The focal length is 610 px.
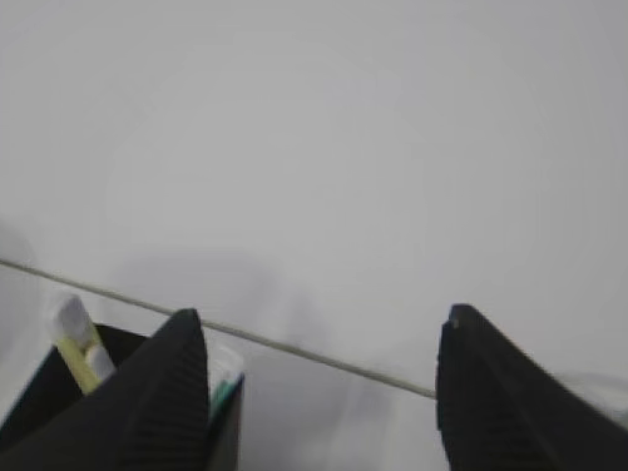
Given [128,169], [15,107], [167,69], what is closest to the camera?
[128,169]

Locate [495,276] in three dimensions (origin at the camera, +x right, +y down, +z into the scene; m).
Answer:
(0.120, 0.027, 0.407)

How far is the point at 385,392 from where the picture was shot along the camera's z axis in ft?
1.152

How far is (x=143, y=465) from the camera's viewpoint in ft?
0.276

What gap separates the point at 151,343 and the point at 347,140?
39.5 centimetres

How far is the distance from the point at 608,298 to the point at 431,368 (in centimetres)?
13.4

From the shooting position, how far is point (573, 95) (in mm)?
539

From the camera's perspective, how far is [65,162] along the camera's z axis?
17.54 inches

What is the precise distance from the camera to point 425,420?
0.343m

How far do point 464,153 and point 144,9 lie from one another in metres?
0.335

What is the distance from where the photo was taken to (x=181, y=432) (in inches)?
4.03

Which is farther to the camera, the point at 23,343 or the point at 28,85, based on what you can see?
the point at 28,85

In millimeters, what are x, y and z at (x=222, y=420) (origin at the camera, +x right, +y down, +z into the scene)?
(-34, 69, 237)

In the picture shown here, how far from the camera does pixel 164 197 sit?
431 millimetres

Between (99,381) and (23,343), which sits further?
(23,343)

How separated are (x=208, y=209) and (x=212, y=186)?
0.90 inches

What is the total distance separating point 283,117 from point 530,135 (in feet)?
0.667

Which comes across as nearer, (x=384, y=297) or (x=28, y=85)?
(x=384, y=297)

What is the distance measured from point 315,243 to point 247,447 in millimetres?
140

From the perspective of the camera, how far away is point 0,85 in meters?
0.494

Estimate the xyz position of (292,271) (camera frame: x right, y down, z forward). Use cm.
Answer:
(-1.4, 2.3, 39.9)

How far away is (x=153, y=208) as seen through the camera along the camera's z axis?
0.424 metres

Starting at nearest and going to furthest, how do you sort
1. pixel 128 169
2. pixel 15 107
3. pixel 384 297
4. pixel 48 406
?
pixel 48 406, pixel 384 297, pixel 128 169, pixel 15 107
